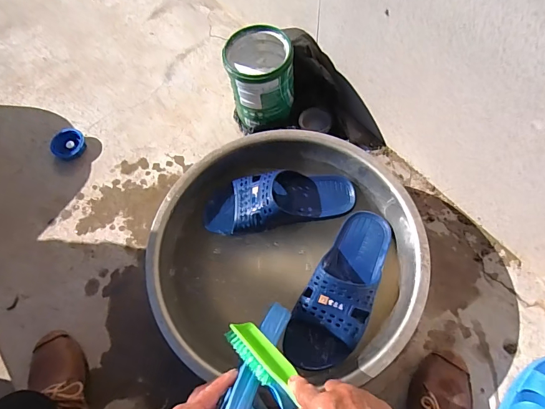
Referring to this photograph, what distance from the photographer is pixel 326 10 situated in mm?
656

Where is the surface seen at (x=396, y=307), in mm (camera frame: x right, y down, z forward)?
(180, 150, 535)

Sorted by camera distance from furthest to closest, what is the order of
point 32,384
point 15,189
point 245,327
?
point 15,189 > point 32,384 > point 245,327

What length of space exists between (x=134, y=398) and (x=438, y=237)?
0.588m

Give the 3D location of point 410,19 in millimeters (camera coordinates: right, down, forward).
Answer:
(195, -262, 521)

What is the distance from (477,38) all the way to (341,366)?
0.463 metres

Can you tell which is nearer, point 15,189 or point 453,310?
point 453,310

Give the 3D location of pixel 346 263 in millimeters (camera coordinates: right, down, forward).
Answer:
(117, 93, 582)

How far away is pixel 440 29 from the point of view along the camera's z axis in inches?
19.43

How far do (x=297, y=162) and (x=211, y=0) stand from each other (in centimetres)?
60.1

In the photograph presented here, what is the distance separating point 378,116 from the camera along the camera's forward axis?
0.720 m

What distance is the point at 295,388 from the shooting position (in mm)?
349

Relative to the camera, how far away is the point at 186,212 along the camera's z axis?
638mm

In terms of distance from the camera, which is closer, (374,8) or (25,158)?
(374,8)

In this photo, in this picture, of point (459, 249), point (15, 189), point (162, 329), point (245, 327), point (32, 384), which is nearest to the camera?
point (245, 327)

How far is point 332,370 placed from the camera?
0.516m

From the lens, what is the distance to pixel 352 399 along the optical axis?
0.300m

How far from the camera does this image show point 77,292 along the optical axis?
67.9 cm

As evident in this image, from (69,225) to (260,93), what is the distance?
462mm

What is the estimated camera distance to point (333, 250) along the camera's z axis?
1.933 feet

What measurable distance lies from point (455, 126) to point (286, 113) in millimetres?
333

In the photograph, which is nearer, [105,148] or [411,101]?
[411,101]

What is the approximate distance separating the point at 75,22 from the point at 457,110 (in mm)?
986
